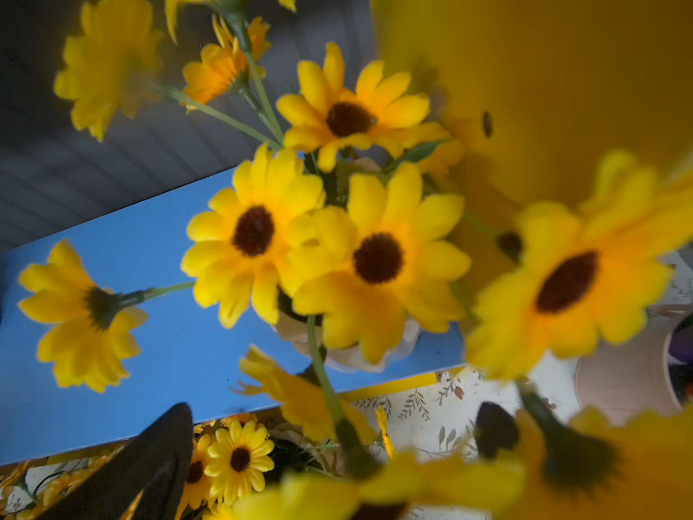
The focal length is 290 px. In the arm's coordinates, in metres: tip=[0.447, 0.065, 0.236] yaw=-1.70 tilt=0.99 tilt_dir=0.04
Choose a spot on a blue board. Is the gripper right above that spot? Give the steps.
Blue board: pixel (9, 419)
Where the gripper would land: (398, 427)
Error right in the picture: about -0.293 m
Error up in the picture: about 0.001 m
Picture right, in the arm's axes = (cos(yaw), sin(yaw)) = (cos(-1.70), sin(-1.70)) = (-0.129, -0.992)
Picture up, in the arm's axes = (-sin(yaw), cos(yaw)) = (0.992, -0.129)
Move = error right * picture right + error up * picture up = -0.293 * (-0.129, -0.992) + 0.001 * (0.992, -0.129) = (0.039, 0.291) m
Target = tip + move = (0.447, 0.065) + (0.039, 0.291) = (0.486, 0.356) m
Length of the move = sqrt(0.039^2 + 0.291^2) = 0.294 m
Lined up (within 0.02 m)? 0.294 >= 0.02, so no
